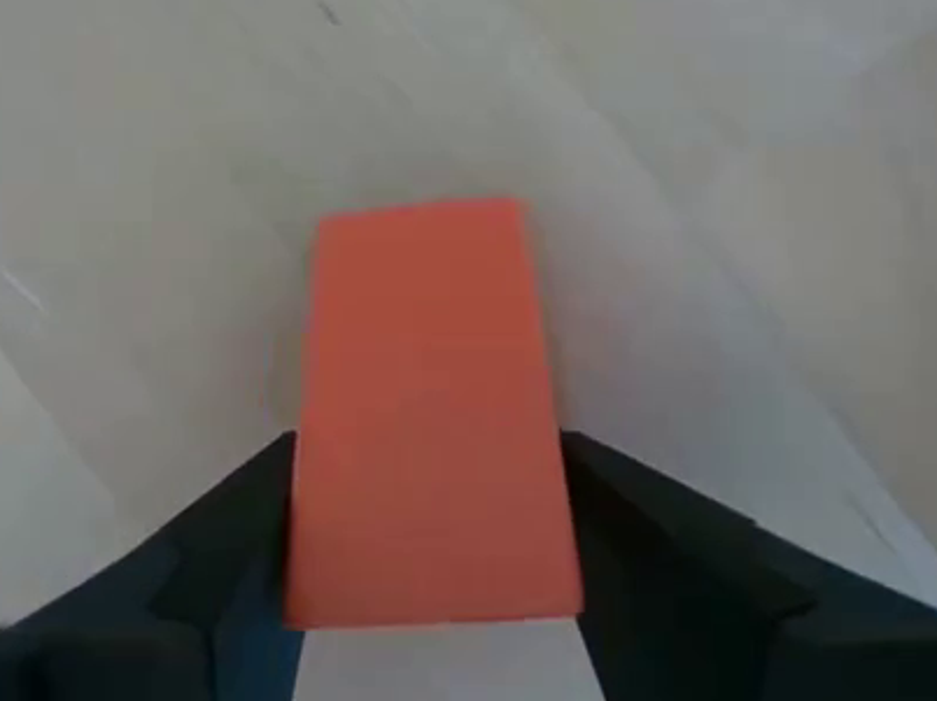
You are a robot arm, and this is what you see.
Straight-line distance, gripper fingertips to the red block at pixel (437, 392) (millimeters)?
23 mm

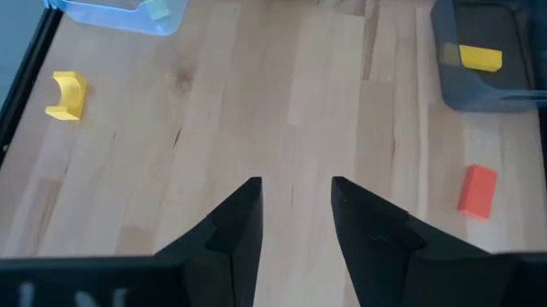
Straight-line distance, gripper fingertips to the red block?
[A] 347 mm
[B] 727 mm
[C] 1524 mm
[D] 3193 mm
[A] 347 mm

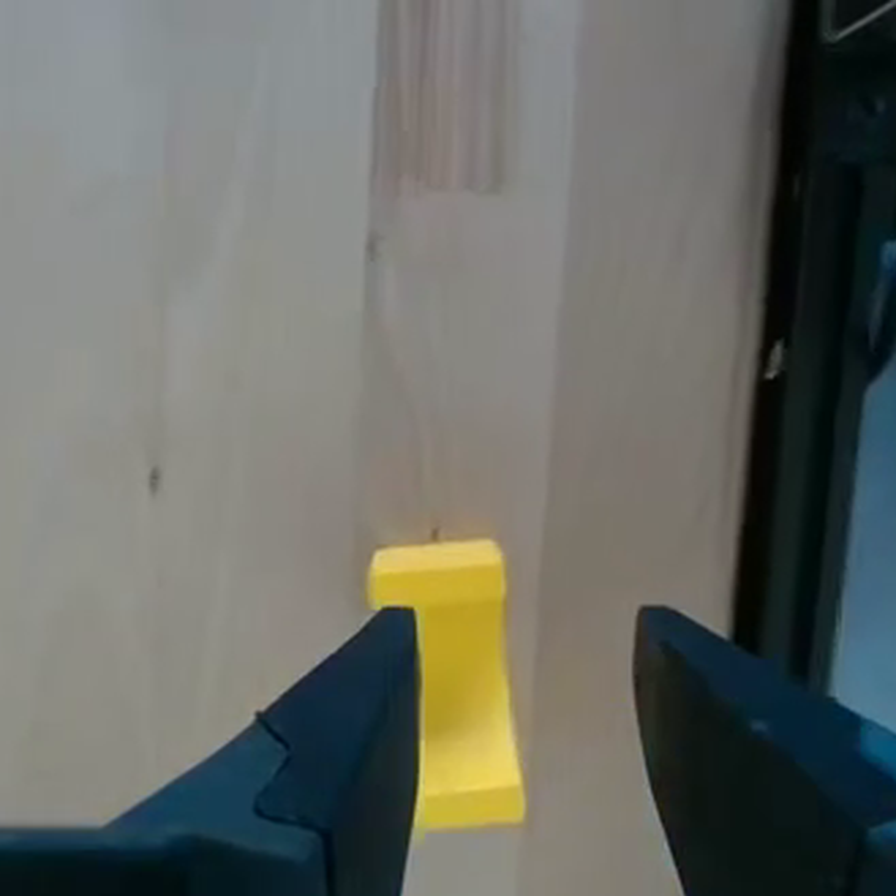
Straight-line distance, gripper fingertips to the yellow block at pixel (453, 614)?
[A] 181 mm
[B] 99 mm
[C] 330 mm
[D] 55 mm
[B] 99 mm

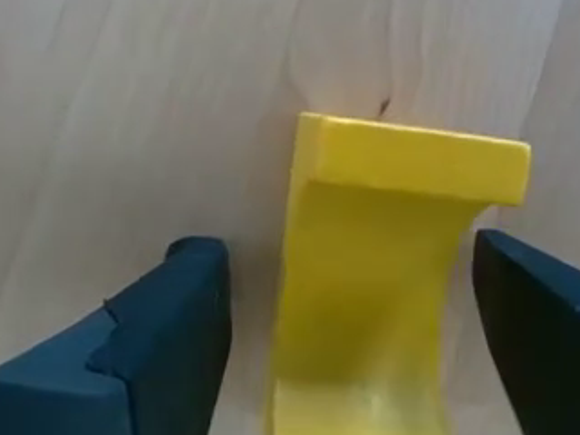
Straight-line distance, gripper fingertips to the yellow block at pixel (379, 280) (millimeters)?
15 mm

